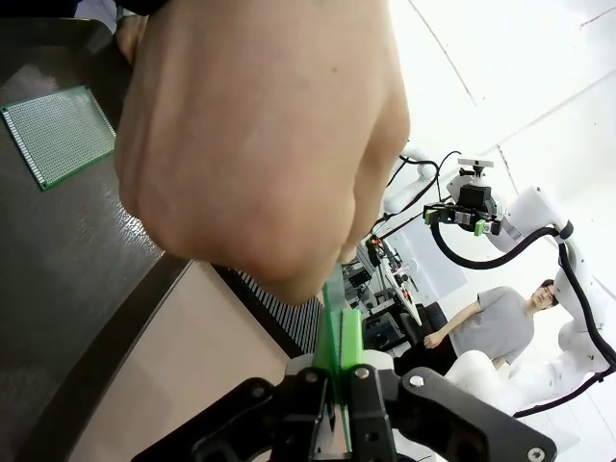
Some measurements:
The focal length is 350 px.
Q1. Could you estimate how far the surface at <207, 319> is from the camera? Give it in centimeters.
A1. 38.8

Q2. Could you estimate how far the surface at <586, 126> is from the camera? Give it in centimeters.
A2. 335.1

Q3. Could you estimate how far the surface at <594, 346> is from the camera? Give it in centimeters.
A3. 58.7

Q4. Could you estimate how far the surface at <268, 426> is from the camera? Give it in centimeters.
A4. 9.5

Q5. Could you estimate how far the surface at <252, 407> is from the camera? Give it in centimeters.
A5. 9.1

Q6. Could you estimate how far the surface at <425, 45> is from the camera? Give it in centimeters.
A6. 328.8

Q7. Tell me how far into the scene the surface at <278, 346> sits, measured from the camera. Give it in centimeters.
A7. 49.3

